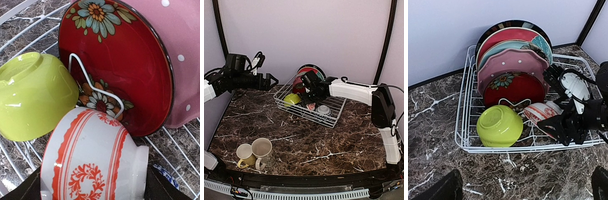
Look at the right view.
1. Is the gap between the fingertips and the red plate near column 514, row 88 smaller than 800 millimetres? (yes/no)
yes
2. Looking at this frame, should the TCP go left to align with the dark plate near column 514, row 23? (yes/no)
yes
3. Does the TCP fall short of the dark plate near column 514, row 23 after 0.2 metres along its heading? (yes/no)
yes
